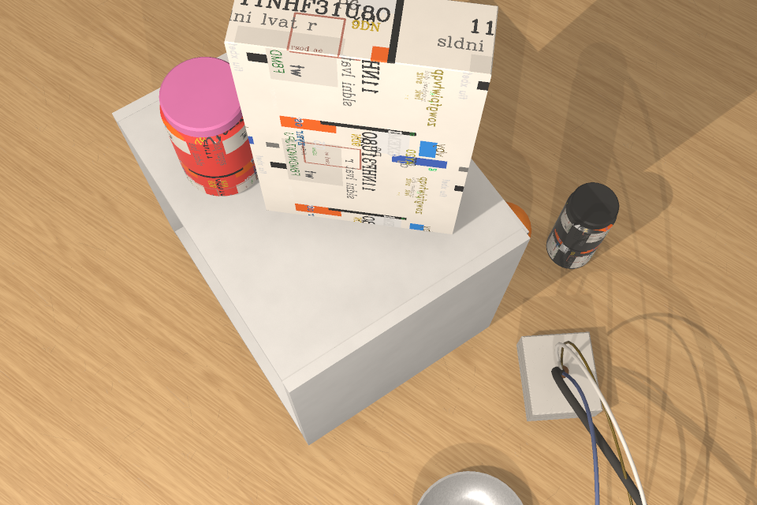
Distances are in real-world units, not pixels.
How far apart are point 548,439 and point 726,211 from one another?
42.4 cm

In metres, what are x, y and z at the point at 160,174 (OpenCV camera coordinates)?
(-0.225, -0.080, 0.885)

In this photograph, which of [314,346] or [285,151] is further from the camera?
[314,346]

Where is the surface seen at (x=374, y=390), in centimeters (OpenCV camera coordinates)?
(-0.4, 16.7, 104.4)

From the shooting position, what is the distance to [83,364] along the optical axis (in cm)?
112.2

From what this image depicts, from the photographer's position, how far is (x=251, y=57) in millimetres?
620

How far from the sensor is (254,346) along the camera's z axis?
1.122 meters

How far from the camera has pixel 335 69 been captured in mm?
619

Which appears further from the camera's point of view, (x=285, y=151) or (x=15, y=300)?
(x=15, y=300)

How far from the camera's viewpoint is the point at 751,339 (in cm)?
115.0

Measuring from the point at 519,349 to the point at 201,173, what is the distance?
504mm

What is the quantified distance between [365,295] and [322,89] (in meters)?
0.256

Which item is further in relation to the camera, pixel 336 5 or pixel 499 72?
pixel 499 72

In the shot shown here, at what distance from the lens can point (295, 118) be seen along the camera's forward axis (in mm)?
692

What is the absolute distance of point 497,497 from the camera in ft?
3.460

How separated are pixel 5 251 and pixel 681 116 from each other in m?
0.988

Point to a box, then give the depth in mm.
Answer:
(363, 104), 658 mm

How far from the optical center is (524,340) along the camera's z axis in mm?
1098
